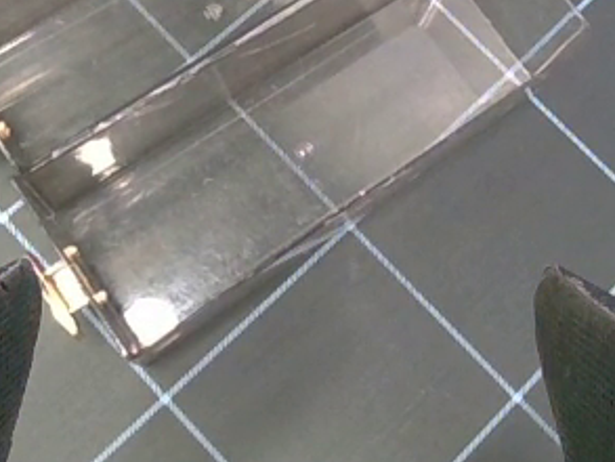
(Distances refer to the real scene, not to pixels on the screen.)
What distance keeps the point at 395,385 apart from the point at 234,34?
17.5 centimetres

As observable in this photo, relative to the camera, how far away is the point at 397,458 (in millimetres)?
349

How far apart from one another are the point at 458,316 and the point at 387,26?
0.139 m

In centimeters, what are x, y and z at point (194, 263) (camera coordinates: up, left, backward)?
(-1.4, 4.9, -35.6)

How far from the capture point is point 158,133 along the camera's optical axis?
352 mm

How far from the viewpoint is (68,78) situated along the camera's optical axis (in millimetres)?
366

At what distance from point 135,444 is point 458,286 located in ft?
0.503

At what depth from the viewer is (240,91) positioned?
0.368 m

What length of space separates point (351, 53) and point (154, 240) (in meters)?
0.126

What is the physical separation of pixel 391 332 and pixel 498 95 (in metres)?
0.124

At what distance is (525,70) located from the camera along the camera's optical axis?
1.284 ft

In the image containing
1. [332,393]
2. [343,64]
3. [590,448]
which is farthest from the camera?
[343,64]

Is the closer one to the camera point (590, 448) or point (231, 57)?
point (590, 448)

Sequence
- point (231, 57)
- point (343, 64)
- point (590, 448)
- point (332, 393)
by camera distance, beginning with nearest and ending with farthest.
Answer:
point (590, 448) < point (231, 57) < point (332, 393) < point (343, 64)

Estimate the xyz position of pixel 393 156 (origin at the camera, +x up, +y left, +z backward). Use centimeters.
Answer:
(3.4, -3.9, -37.6)

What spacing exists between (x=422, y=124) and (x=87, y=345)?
17.8 cm

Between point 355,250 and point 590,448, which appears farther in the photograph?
point 355,250

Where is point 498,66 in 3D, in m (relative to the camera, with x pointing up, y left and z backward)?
(0.079, -0.091, -0.390)

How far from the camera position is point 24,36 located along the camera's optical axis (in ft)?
1.201

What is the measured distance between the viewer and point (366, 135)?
376mm

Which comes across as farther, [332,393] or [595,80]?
[595,80]

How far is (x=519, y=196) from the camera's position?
0.378 m

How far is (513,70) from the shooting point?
39.0 cm
